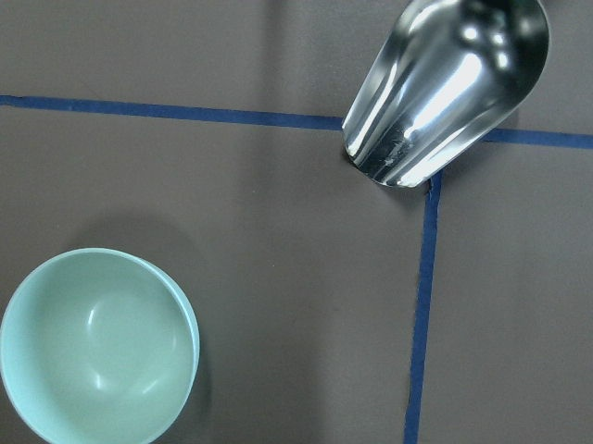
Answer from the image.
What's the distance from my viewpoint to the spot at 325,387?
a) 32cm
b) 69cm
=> a
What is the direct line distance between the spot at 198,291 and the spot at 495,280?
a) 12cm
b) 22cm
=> b
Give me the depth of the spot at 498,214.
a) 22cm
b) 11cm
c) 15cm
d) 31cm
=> d
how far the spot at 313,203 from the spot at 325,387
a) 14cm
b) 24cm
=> a
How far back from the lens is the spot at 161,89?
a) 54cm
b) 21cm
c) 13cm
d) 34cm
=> d
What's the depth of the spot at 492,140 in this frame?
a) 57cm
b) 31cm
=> b
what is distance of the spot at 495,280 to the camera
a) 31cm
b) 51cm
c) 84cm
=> a
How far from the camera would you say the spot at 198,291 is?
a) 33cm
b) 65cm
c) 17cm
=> a
